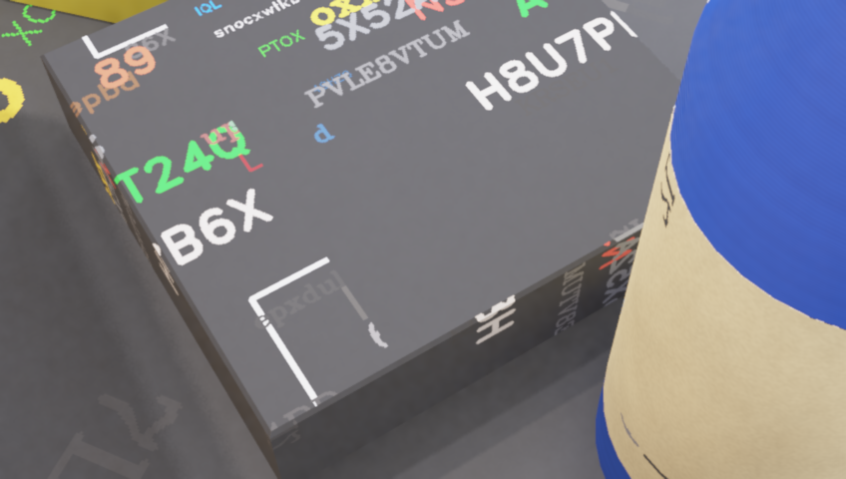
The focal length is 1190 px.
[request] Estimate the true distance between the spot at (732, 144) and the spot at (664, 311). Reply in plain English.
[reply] It comes to 4.0 centimeters.
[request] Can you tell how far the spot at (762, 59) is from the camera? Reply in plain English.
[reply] It's 13.4 centimeters away.
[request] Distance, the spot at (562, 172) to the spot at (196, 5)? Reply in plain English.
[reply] Estimated: 9.1 centimeters.
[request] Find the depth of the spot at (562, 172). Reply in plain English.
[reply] Approximately 23.8 centimeters.
